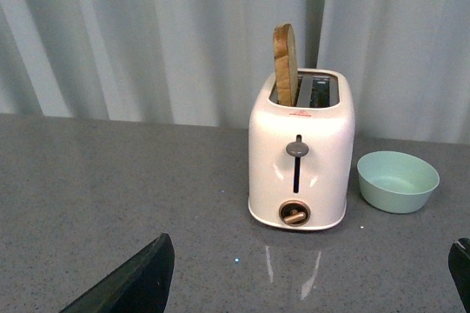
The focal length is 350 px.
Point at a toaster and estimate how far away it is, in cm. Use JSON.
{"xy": [300, 143], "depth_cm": 36.5}
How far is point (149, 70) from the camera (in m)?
0.713
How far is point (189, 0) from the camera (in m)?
0.601
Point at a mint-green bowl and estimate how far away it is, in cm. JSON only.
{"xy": [398, 181], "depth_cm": 57.4}
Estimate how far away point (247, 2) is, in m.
0.601
